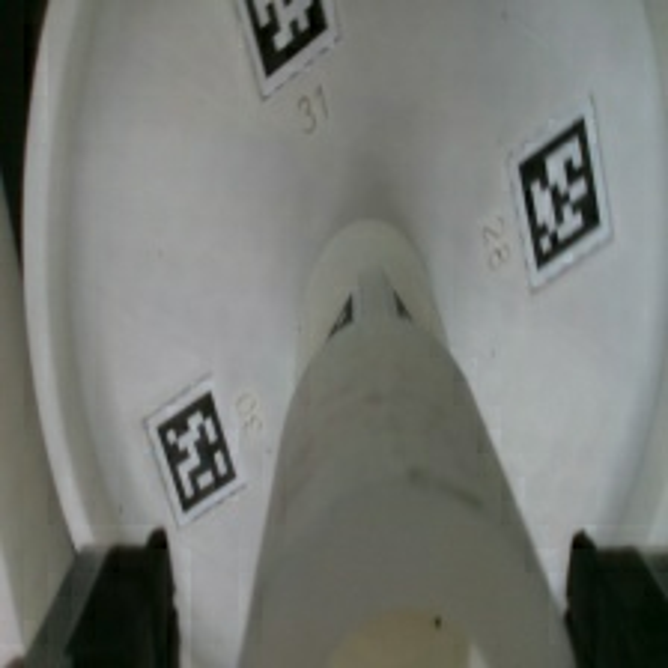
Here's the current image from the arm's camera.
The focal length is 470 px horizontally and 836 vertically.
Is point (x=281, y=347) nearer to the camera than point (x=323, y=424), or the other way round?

point (x=323, y=424)

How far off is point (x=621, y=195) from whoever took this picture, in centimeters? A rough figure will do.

15

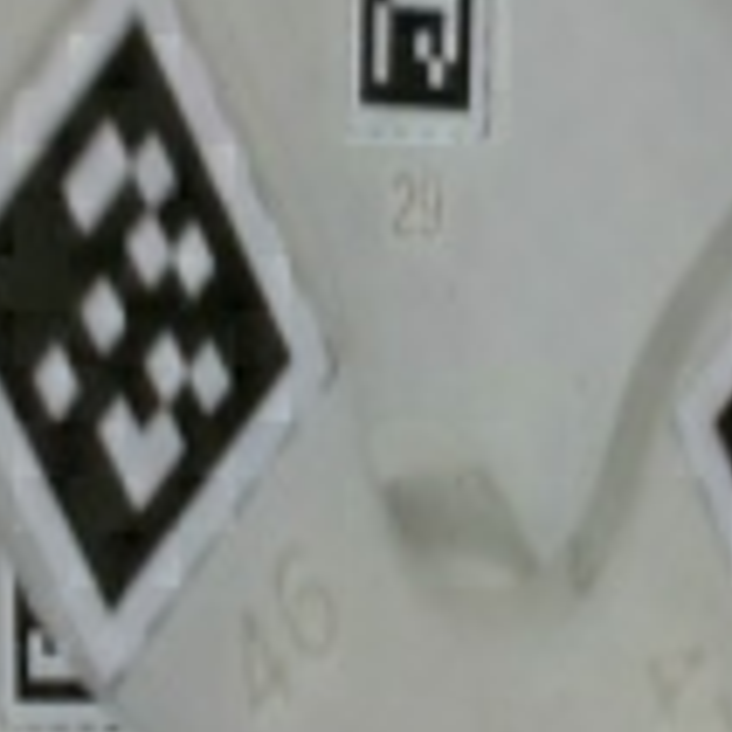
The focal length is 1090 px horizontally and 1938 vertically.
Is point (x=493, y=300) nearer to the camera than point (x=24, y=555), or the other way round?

point (x=24, y=555)

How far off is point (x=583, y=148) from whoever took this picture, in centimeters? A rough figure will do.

20

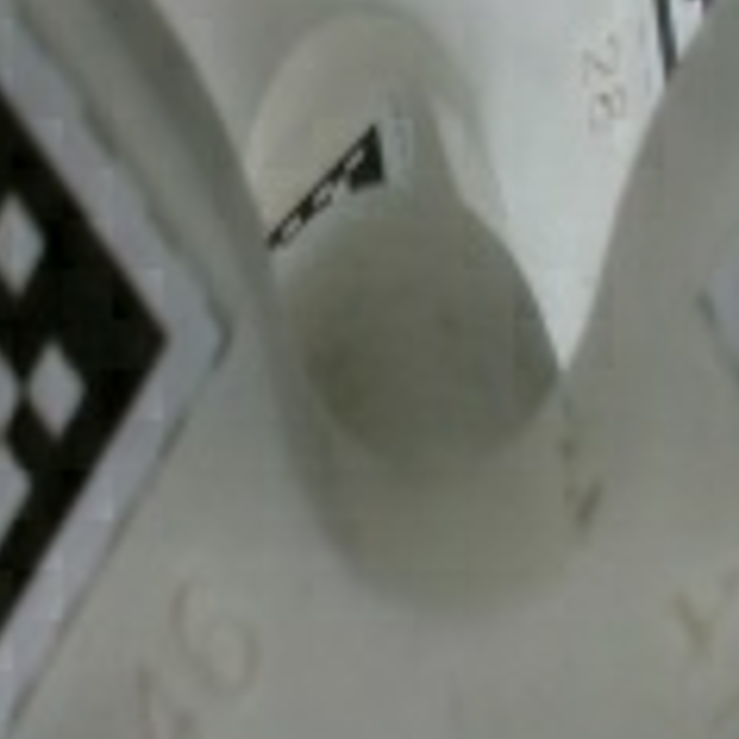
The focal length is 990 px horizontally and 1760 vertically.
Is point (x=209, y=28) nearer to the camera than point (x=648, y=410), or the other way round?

point (x=648, y=410)

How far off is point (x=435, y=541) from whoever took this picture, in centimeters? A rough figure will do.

7

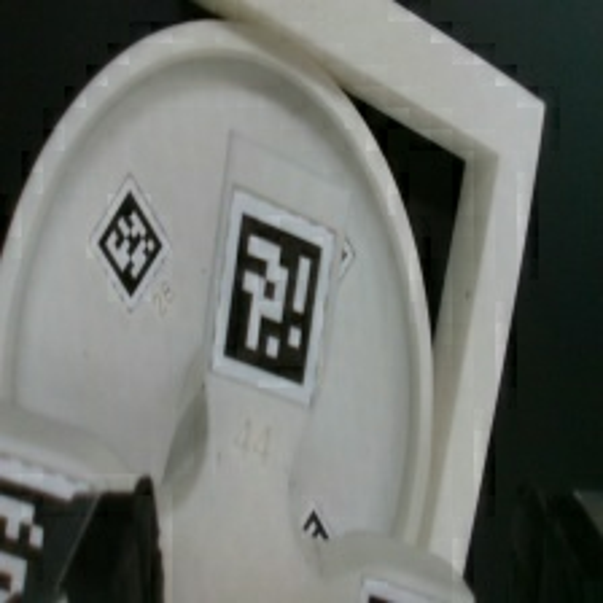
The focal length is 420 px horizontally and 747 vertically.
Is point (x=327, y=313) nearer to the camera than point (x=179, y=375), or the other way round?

point (x=327, y=313)

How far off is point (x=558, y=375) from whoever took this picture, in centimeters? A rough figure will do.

24

